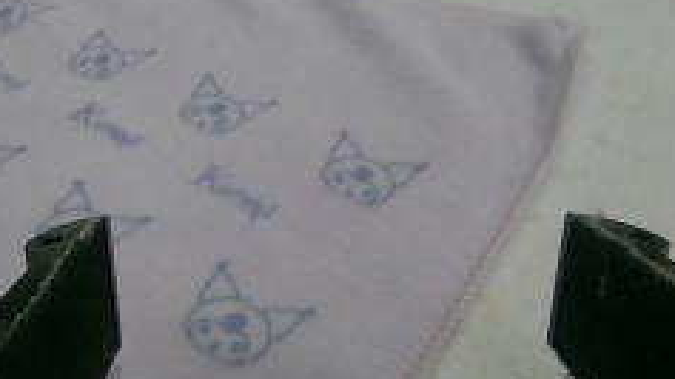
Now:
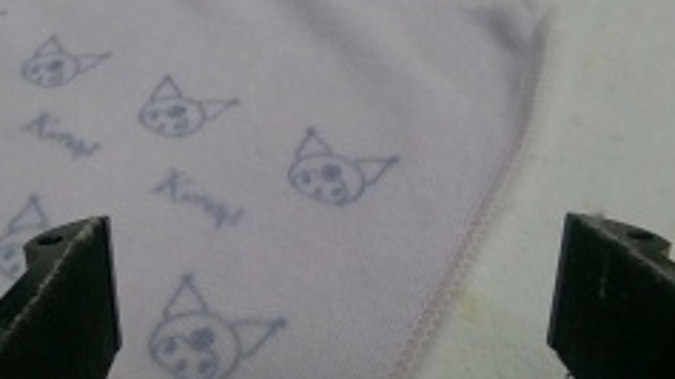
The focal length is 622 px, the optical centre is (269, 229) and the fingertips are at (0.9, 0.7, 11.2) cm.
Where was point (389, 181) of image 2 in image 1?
[417, 186]
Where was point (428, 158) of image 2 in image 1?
[456, 166]
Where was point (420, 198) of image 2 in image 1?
[446, 203]
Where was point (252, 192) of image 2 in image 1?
[286, 189]
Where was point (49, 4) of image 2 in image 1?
[98, 1]
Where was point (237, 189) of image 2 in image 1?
[272, 185]
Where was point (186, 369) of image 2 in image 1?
[219, 349]
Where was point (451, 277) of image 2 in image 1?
[474, 279]
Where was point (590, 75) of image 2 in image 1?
[617, 96]
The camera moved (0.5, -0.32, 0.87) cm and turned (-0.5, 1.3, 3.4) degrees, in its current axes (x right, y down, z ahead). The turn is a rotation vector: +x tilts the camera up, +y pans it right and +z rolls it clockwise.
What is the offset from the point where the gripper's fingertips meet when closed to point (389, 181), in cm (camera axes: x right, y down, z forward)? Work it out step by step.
Match in image 1: (417, 186)
Lens distortion: small, but the point shifts too little to triangulate reliably
Estimated depth ≈ 17.1 cm
Right of the camera = (x - centre x) * depth / focal length = (389 - 269) * 17.1 / 622 = 3.3 cm
Down from the camera = (y - centre y) * depth / focal length = (181 - 229) * 17.1 / 622 = -1.3 cm
Offset = (right, down, depth) - fingertips = (3.3, -1.3, 17.1) - (0.9, 0.7, 11.2) = (2.4, -2.0, 5.9) cm
Is that point where the fingertips would close? no
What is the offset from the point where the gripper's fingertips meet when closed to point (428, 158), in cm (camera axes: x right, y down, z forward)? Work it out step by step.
Match in image 1: (456, 166)
Lens distortion: small
With the camera's turn undone = (456, 166) rotated by (0.5, -1.3, -3.4) degrees = (437, 150)
Shift in x = 437 - 428 = 9 px, too small to triangulate
Estimated depth ≈ 17.6 cm
Right of the camera = (x - centre x) * depth / focal length = (428 - 269) * 17.6 / 622 = 4.5 cm
Down from the camera = (y - centre y) * depth / focal length = (158 - 229) * 17.6 / 622 = -2.0 cm
Offset = (right, down, depth) - fingertips = (4.5, -2.0, 17.6) - (0.9, 0.7, 11.2) = (3.6, -2.7, 6.4) cm
Is that point where the fingertips would close? no
